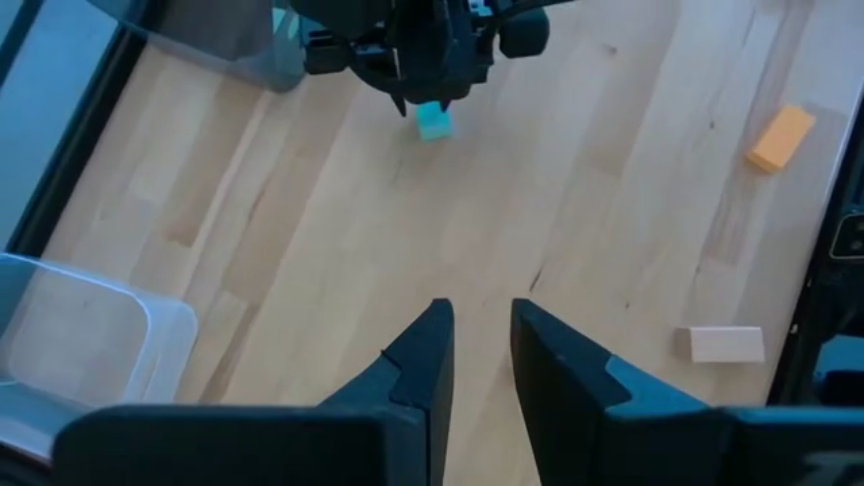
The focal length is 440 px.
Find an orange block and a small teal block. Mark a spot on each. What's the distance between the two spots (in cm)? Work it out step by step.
Orange block: at (772, 153), depth ≈ 41.8 cm
Small teal block: at (434, 119), depth ≈ 42.1 cm
Gap in the image plane ≈ 32.9 cm
Depth gap = 42.1 - 41.8 = 0.3 cm
Distance = sqrt(gap in the image plane^2 + depth gap^2) = sqrt(32.9^2 + 0.3^2) = 32.9 cm
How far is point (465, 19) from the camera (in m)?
0.28
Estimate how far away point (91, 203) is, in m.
0.45
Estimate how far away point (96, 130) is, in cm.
45.8
